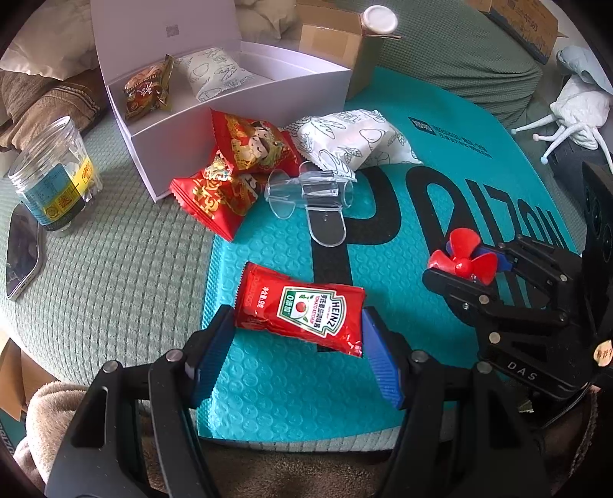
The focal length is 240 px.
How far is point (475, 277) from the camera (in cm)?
13.0
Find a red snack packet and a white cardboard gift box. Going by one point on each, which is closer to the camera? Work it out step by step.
Red snack packet: at (320, 313), depth ≈ 11.4 cm
White cardboard gift box: at (292, 85), depth ≈ 16.5 cm
Depths: 11.4 < 16.5
Answer: red snack packet
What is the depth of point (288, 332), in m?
0.114
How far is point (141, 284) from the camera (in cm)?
12.5
